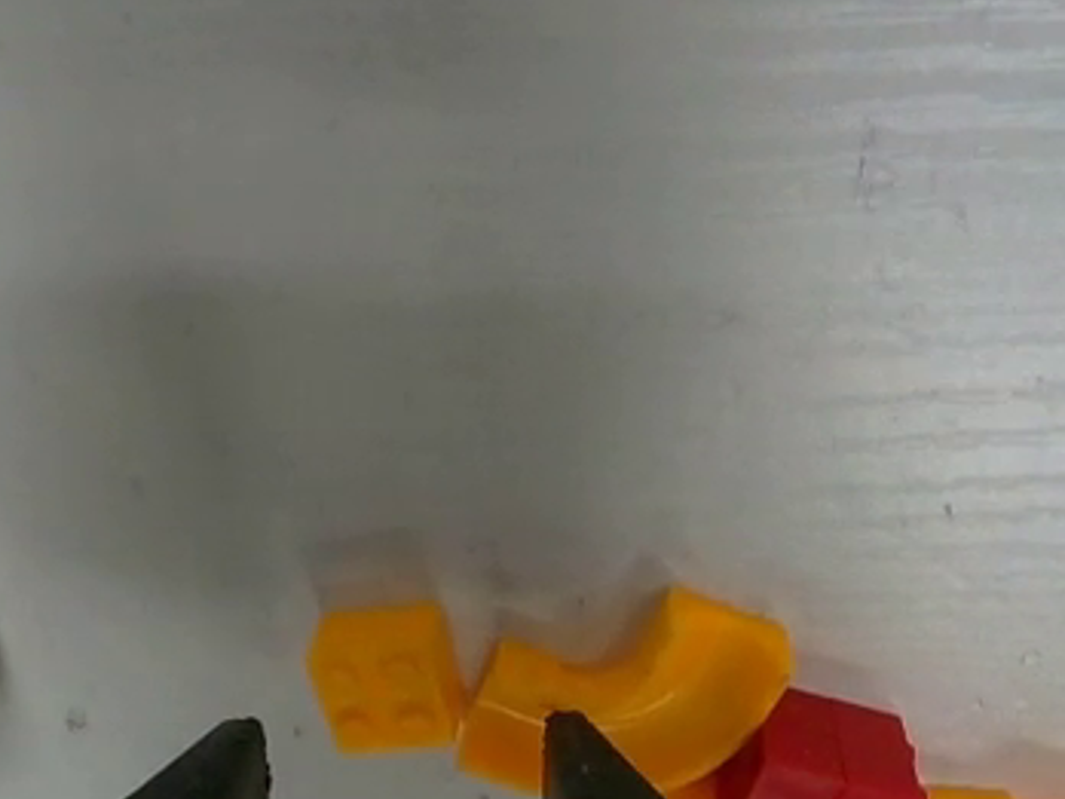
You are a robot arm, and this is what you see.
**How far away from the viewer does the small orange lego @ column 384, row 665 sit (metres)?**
0.153

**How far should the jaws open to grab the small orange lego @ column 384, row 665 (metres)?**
0.018

